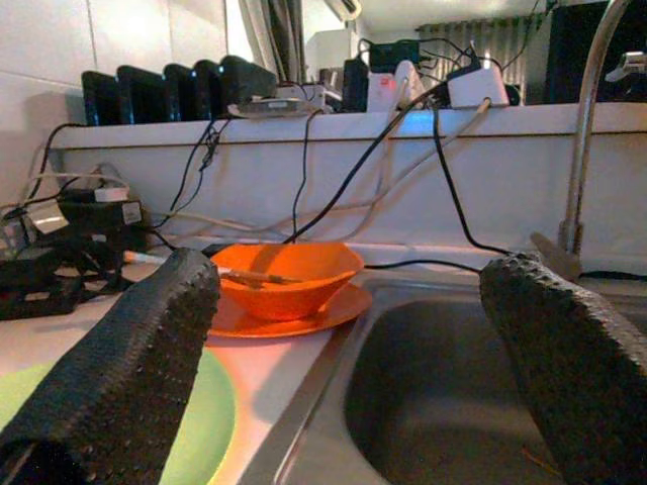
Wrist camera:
depth of the point at <167, 77>
Tell me briefly. Roughly 28 in.
depth of the faucet located at <586, 122>
Tell me briefly. Roughly 18 in.
depth of the point at <347, 367>
Tell me briefly. Roughly 14 in.
depth of the point at <430, 469>
Tell me briefly. Roughly 18 in.
depth of the point at <3, 296>
Tell me briefly. Roughly 18 in.
depth of the point at <394, 405>
Tell me briefly. Roughly 19 in.
